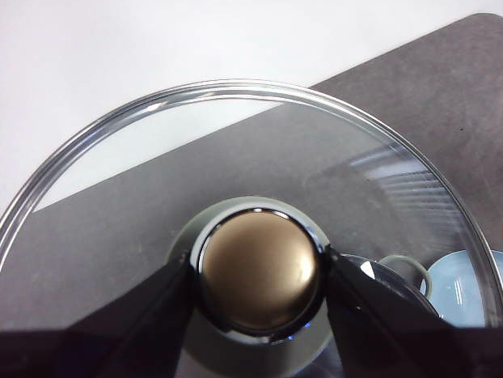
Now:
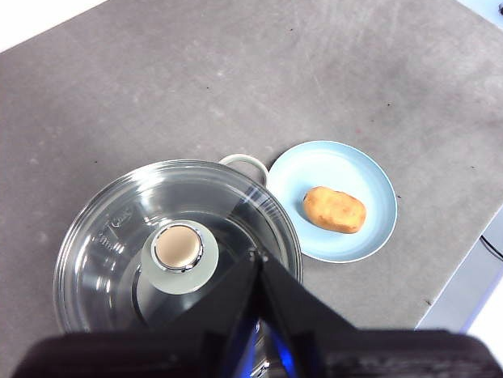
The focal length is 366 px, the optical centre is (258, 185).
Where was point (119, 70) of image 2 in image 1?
[293, 154]
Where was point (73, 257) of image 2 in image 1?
hidden
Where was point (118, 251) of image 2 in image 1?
hidden
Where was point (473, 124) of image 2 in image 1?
out of view
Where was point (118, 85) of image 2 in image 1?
[290, 167]
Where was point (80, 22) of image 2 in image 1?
[267, 112]
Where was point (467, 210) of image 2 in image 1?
out of view
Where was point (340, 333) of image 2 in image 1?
on the gripper
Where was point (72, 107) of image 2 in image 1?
[252, 182]
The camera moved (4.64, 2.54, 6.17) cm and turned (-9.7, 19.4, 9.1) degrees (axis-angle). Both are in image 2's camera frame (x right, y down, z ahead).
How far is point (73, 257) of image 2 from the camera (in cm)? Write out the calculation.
Match in image 1: hidden, so can't triangulate
Depth by eye ~ 37.5 cm
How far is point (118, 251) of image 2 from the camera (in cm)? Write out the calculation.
Match in image 1: hidden, so can't triangulate
Depth by eye ~ 41.8 cm
